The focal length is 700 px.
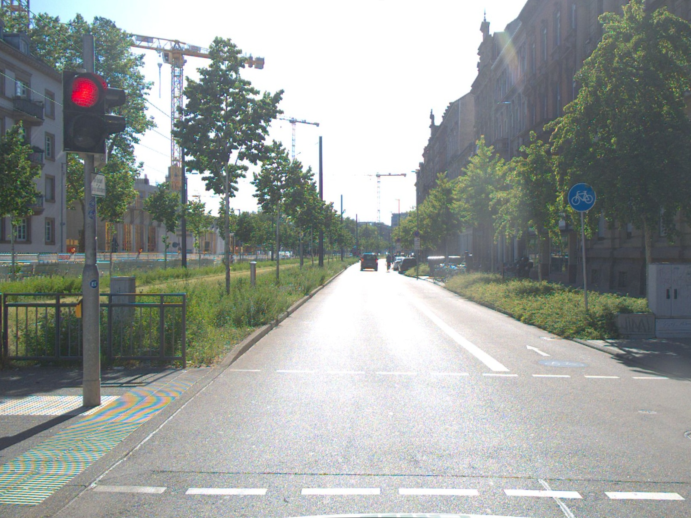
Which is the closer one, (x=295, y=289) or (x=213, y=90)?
(x=213, y=90)

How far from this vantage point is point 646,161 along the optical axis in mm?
14222

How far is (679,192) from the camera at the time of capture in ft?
47.3

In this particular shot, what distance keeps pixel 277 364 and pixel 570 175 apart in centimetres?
875

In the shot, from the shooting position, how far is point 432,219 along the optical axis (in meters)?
56.7

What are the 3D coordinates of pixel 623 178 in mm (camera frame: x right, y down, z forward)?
(5814, -1618, 14332)

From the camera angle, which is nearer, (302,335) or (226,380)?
(226,380)

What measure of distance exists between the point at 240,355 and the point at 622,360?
6012 mm

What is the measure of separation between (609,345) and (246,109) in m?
9.30

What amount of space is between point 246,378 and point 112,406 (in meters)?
2.08

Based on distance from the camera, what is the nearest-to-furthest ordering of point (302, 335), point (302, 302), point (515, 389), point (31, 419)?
point (31, 419), point (515, 389), point (302, 335), point (302, 302)

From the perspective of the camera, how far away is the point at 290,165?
26661mm

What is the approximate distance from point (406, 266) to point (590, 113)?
49.7 metres

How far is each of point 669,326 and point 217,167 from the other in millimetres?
10537

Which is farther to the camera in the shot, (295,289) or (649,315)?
(295,289)

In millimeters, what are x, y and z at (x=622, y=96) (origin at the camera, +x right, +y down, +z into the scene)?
(6002, -3349, 14838)

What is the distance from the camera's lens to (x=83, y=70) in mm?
6909

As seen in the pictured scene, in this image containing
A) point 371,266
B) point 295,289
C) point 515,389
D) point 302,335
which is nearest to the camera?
point 515,389

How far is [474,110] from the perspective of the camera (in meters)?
70.1

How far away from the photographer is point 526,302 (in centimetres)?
1948

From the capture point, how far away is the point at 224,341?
37.8ft

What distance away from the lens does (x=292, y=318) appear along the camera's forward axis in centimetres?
1738

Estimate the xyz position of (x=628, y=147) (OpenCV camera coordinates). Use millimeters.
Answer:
(5873, -2199, 14206)
